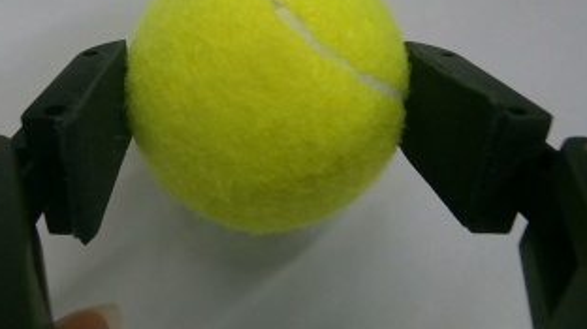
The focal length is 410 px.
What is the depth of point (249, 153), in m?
0.083
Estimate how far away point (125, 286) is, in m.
0.117
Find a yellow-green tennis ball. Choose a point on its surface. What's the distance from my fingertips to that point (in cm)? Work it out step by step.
Where the fingertips would meet: at (254, 87), depth ≈ 10.8 cm
Yellow-green tennis ball: at (268, 78), depth ≈ 8.1 cm
Ahead = object depth - fingertip depth = 8.1 - 10.8 = -2.7 cm
Right of the fingertips ≈ 0.1 cm
Down from the fingertips ≈ -0.1 cm
Distance = √(ahead² + right² + down²) = √((-2.7)² + 0.1² + (-0.1)²) = 2.7 cm
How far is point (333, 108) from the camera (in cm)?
8.2
